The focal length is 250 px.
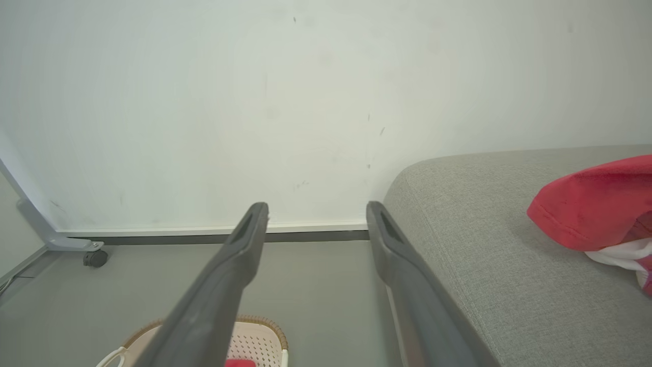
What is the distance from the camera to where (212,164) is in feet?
2.244

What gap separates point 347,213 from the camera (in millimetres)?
738

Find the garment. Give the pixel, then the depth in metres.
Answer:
[590, 208], 0.211 metres

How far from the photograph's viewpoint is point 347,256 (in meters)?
0.740

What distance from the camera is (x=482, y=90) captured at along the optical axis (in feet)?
1.774

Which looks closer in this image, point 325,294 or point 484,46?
point 484,46

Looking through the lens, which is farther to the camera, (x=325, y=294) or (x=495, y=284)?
(x=325, y=294)

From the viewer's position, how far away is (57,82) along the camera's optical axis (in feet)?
1.931

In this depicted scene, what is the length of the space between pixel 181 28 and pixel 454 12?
55.8 centimetres

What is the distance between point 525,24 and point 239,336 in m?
0.816

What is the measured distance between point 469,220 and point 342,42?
0.429m

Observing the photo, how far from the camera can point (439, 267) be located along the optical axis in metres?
0.302

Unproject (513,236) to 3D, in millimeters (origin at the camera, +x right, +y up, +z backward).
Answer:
(209, -40, -279)

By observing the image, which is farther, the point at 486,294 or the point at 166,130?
the point at 166,130

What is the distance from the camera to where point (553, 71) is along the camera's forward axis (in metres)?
0.507

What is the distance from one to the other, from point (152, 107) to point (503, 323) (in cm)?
78.9

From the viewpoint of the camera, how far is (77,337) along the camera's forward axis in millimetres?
589

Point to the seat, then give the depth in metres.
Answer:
(484, 230), 0.300 metres

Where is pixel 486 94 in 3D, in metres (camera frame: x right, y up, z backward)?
(0.347, 0.234, -0.543)
